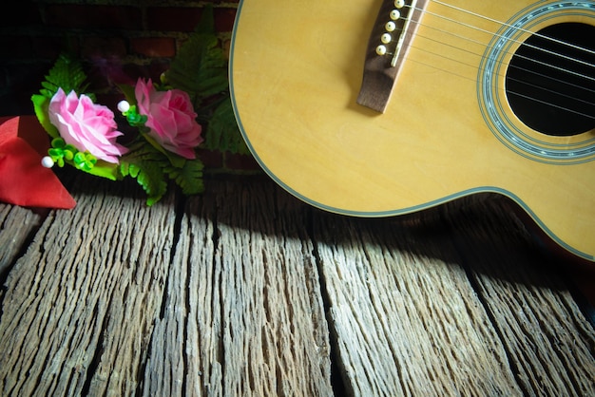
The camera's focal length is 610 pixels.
Does the camera see the spot at pixel (377,17) at a greater distance than the green leaf at (200,63)?
=> No
If you stretched a string from the green leaf at (200,63) straight to the spot at pixel (377,17), how long would it be (millimetres)?
=> 209 millimetres
Depth to the pink flower at (169,118), please. (in millimetres)
=> 661 millimetres
What distance is there between the pink flower at (169,118) and the spot at pixel (581,21) (millimetres)?
=> 423 millimetres
Estimate the distance that separates the spot at pixel (157,267) and the spot at pixel (268,309). (in millimetres)
=> 122 millimetres
Is the spot at pixel (157,267) more distant from the camera than 900 millimetres?
=> No
